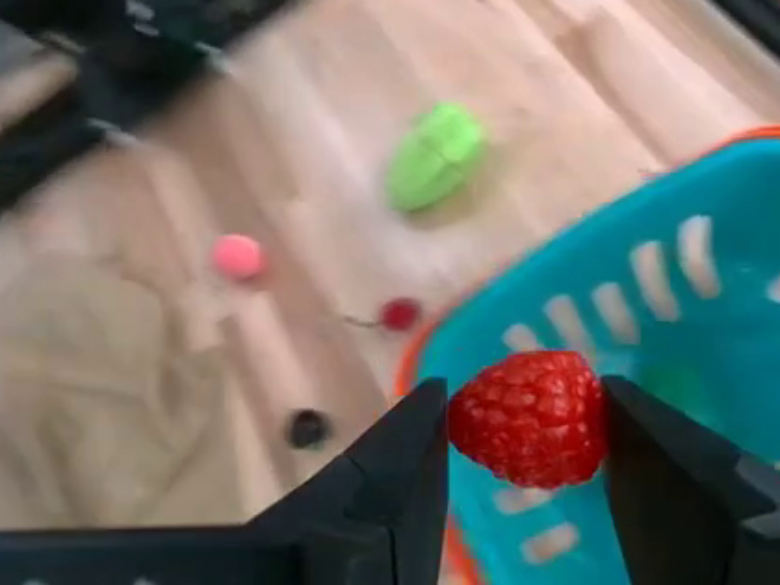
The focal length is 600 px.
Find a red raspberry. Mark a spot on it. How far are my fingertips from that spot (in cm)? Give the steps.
Where the fingertips would meet: at (532, 403), depth ≈ 10.9 cm
Red raspberry: at (530, 416), depth ≈ 9.6 cm
Ahead = object depth − fingertip depth = 9.6 − 10.9 = -1.3 cm
Right of the fingertips ≈ -0.2 cm
Down from the fingertips ≈ 0.0 cm
Distance = √(ahead² + right² + down²) = √((-1.3)² + (-0.2)² + 0.0²) = 1.3 cm
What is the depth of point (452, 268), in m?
0.39
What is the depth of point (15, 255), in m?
0.50
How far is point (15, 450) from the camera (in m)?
0.42
